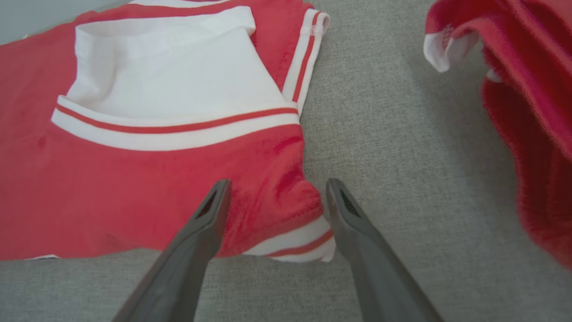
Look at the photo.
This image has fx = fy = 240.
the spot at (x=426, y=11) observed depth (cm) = 14.9
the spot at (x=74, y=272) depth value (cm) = 12.3
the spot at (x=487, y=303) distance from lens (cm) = 9.0
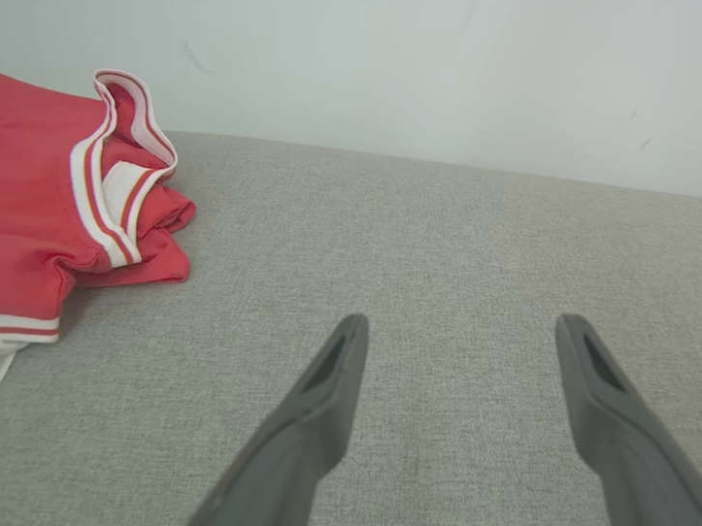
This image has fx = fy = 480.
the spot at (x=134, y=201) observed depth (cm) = 30.7
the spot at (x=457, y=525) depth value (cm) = 18.7
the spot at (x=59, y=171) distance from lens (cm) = 29.5
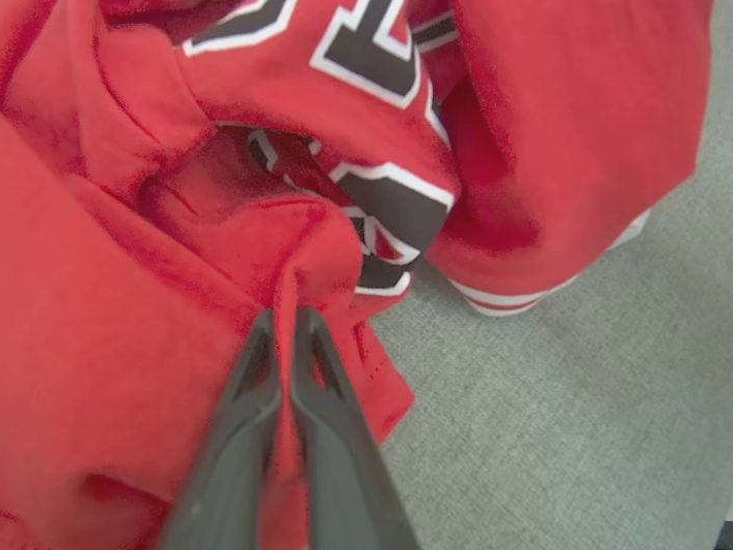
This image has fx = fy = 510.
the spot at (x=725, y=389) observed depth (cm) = 19.8
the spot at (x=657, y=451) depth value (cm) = 17.6
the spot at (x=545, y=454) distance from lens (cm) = 15.8
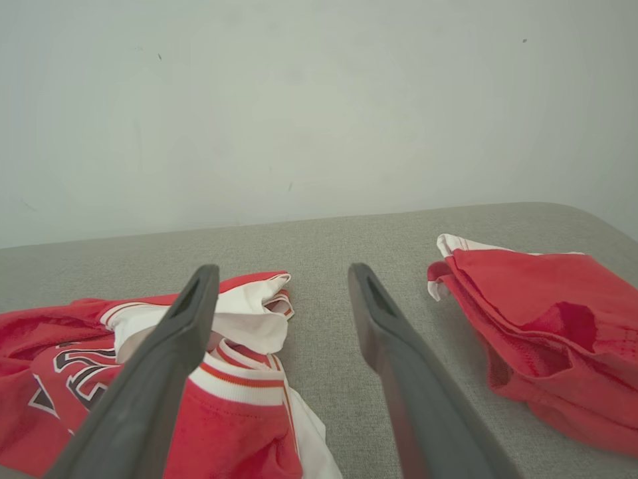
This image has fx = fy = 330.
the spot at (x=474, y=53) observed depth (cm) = 49.1
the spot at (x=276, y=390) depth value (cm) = 16.4
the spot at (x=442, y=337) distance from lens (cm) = 26.0
